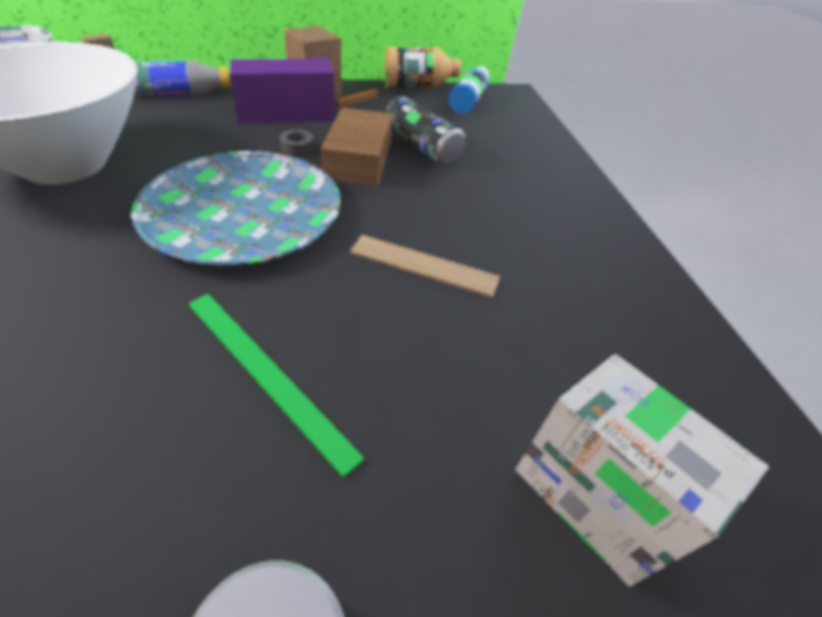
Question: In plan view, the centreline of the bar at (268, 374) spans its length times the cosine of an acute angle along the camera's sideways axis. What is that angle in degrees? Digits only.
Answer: 44

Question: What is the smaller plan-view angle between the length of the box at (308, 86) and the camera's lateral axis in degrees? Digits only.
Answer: 14

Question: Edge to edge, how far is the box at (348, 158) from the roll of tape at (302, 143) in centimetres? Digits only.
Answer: 3.1

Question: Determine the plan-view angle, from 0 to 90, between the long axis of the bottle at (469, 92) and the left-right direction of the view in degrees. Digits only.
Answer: 70

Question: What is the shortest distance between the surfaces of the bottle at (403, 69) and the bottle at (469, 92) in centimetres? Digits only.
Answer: 1.2

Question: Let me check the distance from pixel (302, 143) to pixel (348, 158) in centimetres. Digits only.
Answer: 9.9

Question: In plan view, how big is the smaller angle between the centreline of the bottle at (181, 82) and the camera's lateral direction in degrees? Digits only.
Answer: 17

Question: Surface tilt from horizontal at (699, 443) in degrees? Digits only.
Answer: 0

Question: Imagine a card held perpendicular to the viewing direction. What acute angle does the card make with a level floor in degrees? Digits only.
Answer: 45

